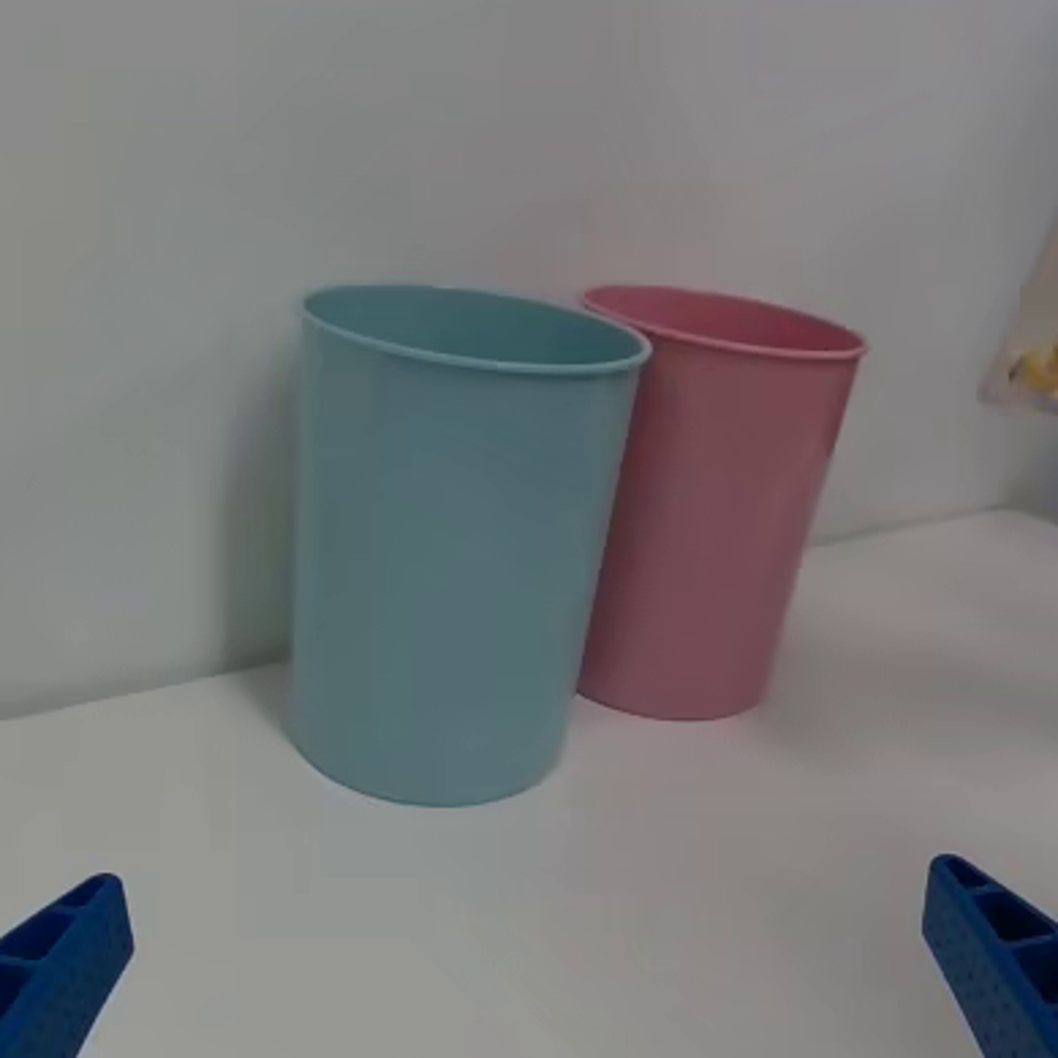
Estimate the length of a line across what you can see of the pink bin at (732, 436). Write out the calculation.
Physical span ≈ 25.7 cm
Edge pixels: (719, 717), (725, 295)
Span in the image = √((725 - 719)² + (717 - 295)²) = 422 px
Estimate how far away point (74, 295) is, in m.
0.478
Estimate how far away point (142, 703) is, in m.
0.549
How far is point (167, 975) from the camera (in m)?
0.383
